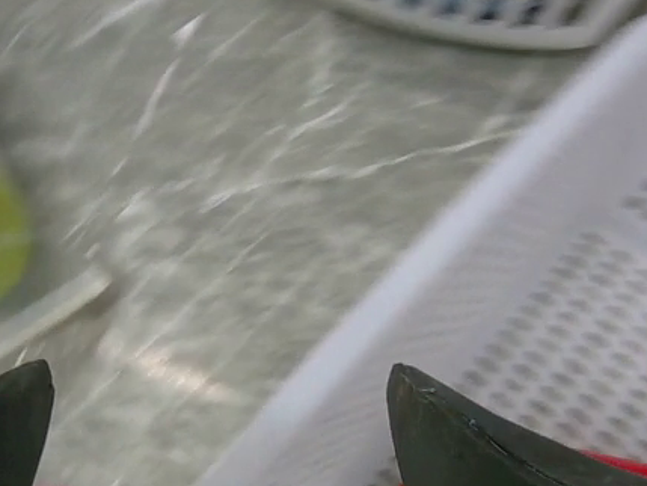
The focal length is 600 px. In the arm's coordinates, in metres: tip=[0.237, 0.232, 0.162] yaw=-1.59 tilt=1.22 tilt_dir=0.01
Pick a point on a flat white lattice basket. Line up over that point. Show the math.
Flat white lattice basket: pixel (588, 236)
Where the gripper would land: (257, 446)
Offset right in the image ≈ 0.181 m
Offset up in the image ≈ 0.110 m
Image right, in the arm's axes = (cos(yaw), sin(yaw)) = (cos(-1.59), sin(-1.59)) = (-0.019, -1.000)
Image up, in the arm's axes = (-sin(yaw), cos(yaw)) = (1.000, -0.019)
Move = offset right × image right + offset up × image up = 0.181 × (-0.019, -1.000) + 0.110 × (1.000, -0.019) = (0.107, -0.183) m
Goal = tip + move = (0.237, 0.232) + (0.107, -0.183) = (0.344, 0.049) m
Length of the move = √(0.107² + (-0.183)²) = 0.212 m
Lined up already (within 0.02 m)? 0.212 ≥ 0.02, so no
